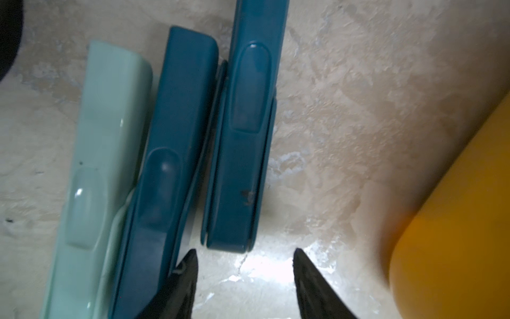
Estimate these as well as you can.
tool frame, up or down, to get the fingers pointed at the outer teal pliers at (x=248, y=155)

up

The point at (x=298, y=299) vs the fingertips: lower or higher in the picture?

lower

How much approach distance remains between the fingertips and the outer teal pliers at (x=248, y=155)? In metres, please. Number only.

0.008

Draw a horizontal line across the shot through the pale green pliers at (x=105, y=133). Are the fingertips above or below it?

below

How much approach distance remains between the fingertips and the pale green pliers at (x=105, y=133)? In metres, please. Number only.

0.006

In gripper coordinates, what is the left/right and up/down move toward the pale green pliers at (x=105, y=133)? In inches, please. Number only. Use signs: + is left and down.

[2.3, -2.5]

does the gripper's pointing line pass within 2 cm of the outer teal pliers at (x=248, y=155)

no

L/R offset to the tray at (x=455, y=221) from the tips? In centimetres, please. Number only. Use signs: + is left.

-10.0

